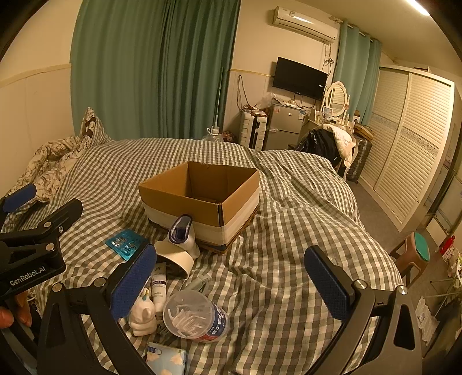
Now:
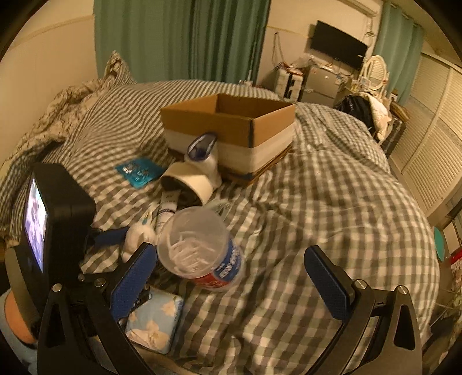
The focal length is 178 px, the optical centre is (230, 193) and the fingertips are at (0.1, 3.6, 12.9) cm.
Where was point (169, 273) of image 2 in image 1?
[172, 334]
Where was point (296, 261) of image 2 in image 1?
[267, 315]
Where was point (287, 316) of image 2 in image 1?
[266, 353]
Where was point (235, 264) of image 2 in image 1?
[221, 324]
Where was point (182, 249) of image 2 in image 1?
[181, 319]
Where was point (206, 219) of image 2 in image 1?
[195, 296]
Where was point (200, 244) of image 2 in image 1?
[193, 314]
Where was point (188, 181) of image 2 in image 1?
[173, 259]
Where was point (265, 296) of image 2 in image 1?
[248, 342]
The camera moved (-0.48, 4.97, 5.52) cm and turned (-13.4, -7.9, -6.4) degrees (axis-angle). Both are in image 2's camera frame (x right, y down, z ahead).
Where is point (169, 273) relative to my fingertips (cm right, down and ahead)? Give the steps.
Match in image 1: (172, 334)
Lens distortion: too large to triangulate
Depth ≈ 19.2 cm
Right of the camera ≈ -7.5 cm
Down from the camera ≈ 9.7 cm
Offset = (right, down, depth) - fingertips = (-7.5, 9.7, 19.2) - (0.1, 3.6, 12.9) = (-7.6, 6.1, 6.3) cm
Is that point where the fingertips would close? no
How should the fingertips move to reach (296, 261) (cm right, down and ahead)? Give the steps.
Match in image 1: (267, 315)
Lens distortion: too large to triangulate
Depth ≈ 16.0 cm
Right of the camera ≈ 6.5 cm
Down from the camera ≈ 6.8 cm
Offset = (right, down, depth) - fingertips = (6.5, 6.8, 16.0) - (0.1, 3.6, 12.9) = (6.4, 3.2, 3.1) cm
Is that point where the fingertips would close? no
